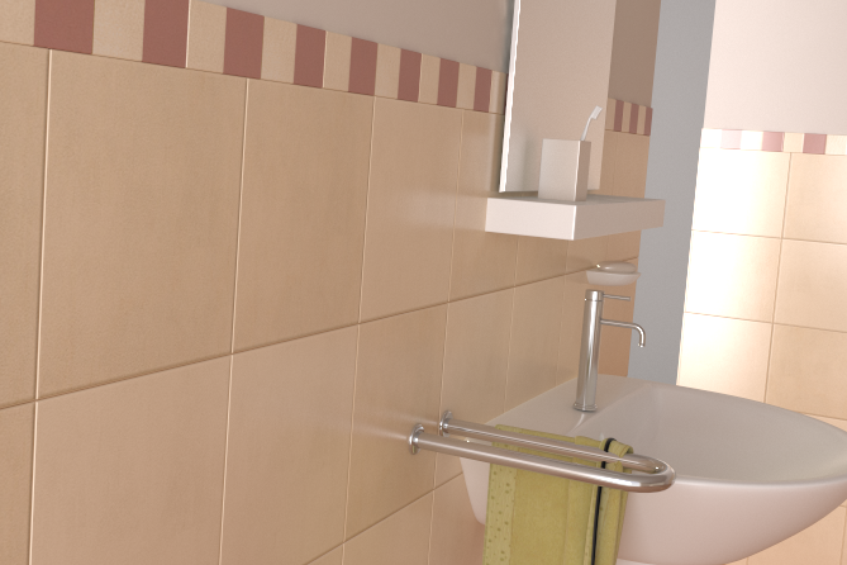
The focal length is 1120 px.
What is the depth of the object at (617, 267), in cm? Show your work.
Edge pixels: (596, 268), (639, 271)
True size: about 8.3 cm
Size in pixels = sqrt((639 - 596)^2 + (271 - 268)^2) = 43 px
Distance = focal length * true size / size in pixels = 1120 * 8.3 / 43 = 216.2 cm
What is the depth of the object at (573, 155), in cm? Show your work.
Edge pixels: (595, 106), (578, 201)
True size: about 14.8 cm
Size in pixels = sqrt((595 - 578)^2 + (201 - 106)^2) = 97 px
Distance = focal length * true size / size in pixels = 1120 * 14.8 / 97 = 170.9 cm
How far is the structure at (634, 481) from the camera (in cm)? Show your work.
Edge pixels: (413, 429), (674, 476)
True size: about 34.6 cm
Size in pixels = sqrt((674 - 413)^2 + (476 - 429)^2) = 265 px
Distance = focal length * true size / size in pixels = 1120 * 34.6 / 265 = 146.2 cm
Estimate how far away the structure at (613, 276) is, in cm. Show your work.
Edge pixels: (587, 278), (639, 271)
True size: about 10.1 cm
Size in pixels = sqrt((639 - 587)^2 + (278 - 271)^2) = 52 px
Distance = focal length * true size / size in pixels = 1120 * 10.1 / 52 = 217.5 cm
